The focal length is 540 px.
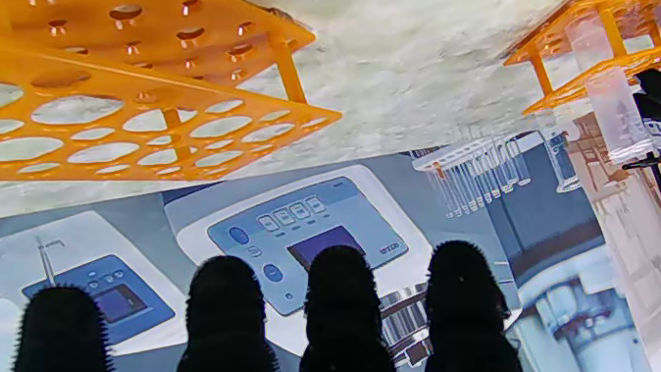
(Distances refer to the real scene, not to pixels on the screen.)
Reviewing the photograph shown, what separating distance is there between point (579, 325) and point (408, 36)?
1126 millimetres

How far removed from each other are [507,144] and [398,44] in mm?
975

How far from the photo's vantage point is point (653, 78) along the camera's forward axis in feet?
1.621

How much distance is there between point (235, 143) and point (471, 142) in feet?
3.242

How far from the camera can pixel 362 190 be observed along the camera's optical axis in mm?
951

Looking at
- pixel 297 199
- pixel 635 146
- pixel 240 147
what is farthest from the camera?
pixel 297 199

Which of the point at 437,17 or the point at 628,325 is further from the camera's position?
the point at 628,325

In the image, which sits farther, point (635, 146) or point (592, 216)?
point (592, 216)

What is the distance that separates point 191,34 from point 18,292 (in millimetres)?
440

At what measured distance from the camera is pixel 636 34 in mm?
492

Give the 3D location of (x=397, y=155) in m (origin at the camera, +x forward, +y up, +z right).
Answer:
(1.059, 0.057, 0.133)

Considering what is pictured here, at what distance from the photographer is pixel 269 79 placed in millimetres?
372

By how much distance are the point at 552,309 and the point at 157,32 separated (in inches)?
47.59

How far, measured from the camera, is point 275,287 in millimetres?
749

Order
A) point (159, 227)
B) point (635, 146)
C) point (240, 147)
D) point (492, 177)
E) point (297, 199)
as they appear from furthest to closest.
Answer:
1. point (492, 177)
2. point (297, 199)
3. point (159, 227)
4. point (635, 146)
5. point (240, 147)

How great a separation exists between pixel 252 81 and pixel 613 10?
0.920 ft

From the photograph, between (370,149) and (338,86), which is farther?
(370,149)

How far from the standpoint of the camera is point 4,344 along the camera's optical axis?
0.540 meters

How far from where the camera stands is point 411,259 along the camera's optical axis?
0.955 meters

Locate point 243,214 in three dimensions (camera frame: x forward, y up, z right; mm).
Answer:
(772, -42, -123)

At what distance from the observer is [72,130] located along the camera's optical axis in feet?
0.689

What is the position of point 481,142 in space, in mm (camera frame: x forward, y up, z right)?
(1236, 97, 347)

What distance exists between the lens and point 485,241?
1.150 metres
